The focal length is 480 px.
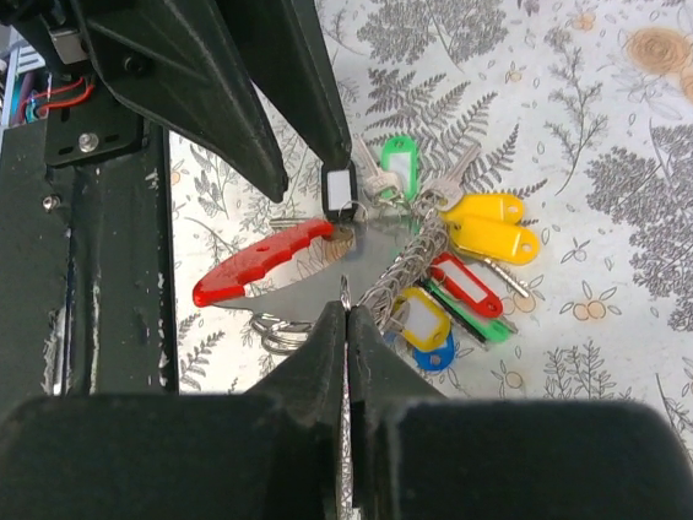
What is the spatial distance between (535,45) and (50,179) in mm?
346

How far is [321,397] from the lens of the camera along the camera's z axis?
7.7cm

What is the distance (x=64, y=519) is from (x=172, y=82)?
14.8 centimetres

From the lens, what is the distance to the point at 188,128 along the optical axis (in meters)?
0.154

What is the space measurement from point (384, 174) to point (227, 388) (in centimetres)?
15.4

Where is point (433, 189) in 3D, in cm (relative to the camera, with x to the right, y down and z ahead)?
(5.0, -4.0, 27.5)

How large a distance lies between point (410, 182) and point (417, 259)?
71 millimetres

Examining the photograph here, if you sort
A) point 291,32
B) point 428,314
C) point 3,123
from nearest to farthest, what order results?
point 291,32 → point 428,314 → point 3,123

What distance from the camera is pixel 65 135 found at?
34.0cm

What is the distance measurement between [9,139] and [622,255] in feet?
1.385

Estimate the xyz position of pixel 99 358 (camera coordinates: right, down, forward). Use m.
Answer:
(-0.144, 0.058, 0.280)

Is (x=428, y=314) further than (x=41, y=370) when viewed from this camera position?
No

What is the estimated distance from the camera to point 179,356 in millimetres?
273

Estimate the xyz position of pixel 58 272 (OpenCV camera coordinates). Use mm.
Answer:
(-182, 8, 303)

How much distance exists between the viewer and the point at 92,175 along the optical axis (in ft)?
1.094

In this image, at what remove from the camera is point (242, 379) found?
263 millimetres

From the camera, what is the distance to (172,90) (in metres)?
0.155

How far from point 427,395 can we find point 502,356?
183mm

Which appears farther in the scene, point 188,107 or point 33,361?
point 33,361

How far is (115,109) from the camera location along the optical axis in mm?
342

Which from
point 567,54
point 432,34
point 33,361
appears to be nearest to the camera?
point 33,361

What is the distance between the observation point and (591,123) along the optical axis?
11.50 inches

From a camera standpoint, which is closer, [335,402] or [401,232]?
[335,402]
